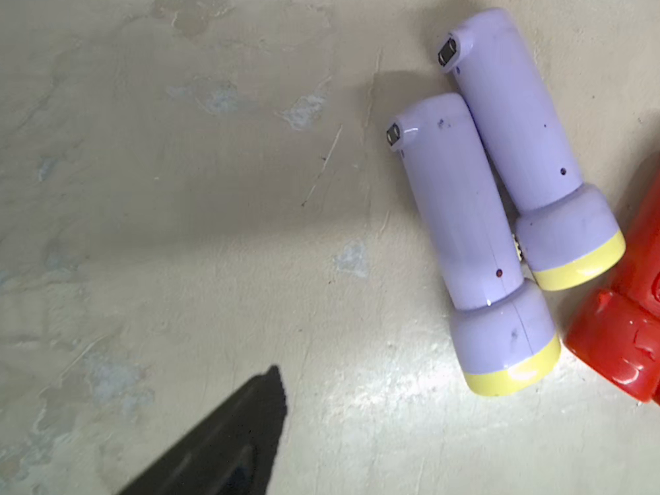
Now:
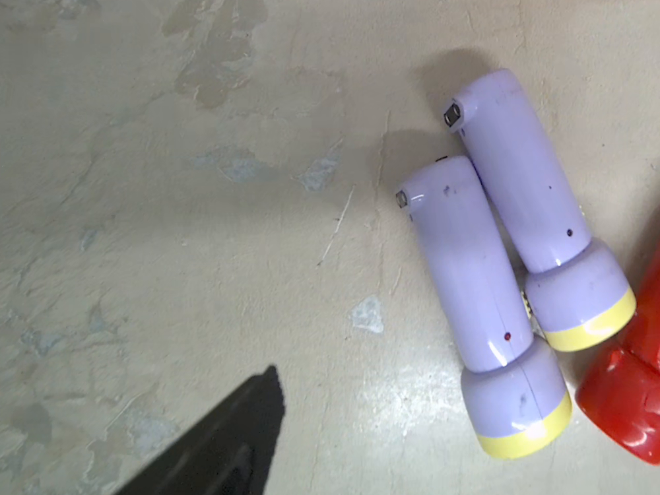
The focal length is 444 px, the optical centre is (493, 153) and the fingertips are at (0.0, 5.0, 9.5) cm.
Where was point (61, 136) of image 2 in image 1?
[19, 56]
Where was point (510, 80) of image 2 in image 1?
[506, 19]
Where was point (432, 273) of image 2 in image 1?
[422, 213]
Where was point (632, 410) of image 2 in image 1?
[622, 348]
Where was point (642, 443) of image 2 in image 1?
[631, 380]
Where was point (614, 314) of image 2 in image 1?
[604, 252]
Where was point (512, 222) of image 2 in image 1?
[505, 161]
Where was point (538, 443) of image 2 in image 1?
[528, 381]
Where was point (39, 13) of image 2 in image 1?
out of view
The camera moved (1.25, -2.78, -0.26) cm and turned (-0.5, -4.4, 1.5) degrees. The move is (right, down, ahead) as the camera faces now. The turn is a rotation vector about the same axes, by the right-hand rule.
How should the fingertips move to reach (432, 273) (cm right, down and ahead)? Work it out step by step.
In image 1: (422, 213)
Lens distortion: small
With the camera's turn undone = (422, 213) rotated by (0.5, 4.4, -1.5) degrees = (458, 210)
Parallax in y = 210 - 273 = -63 px
Pixels from centre = 210 - 153 = 57 px
Depth = (focal length × move down - pixels from centre × move ahead) / parallax = (444 × (-2.78) - 57 × (-0.26)) / (-63) = (-1234.32 - (-14.82)) / (-63) = -1219.5 / (-63) = 19.4 cm
Right of the camera ≈ -2.7 cm
Down from the camera ≈ 4.9 cm
Offset = (right, down, depth) - fingertips = (-2.7, 4.9, 19.4) - (0.0, 5.0, 9.5) = (-2.7, -0.1, 9.9) cm
Would closing now pinch that exact spot? no
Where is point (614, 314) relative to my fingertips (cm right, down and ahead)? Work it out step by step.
In image 1: (604, 252)
Lens distortion: small
With the camera's turn undone = (604, 252) rotated by (0.5, 4.4, -1.5) degrees = (643, 247)
Parallax in y = 247 - 314 = -67 px
Pixels from centre = 247 - 153 = 94 px
Depth = (focal length × move down - pixels from centre × move ahead) / parallax = (444 × (-2.78) - 94 × (-0.26)) / (-67) = (-1234.32 - (-24.44)) / (-67) = -1209.88 / (-67) = 18.1 cm
Right of the camera ≈ 4.9 cm
Down from the camera ≈ 6.1 cm
Offset = (right, down, depth) - fingertips = (4.9, 6.1, 18.1) - (0.0, 5.0, 9.5) = (4.9, 1.1, 8.6) cm
Would closing now pinch that exact spot? no
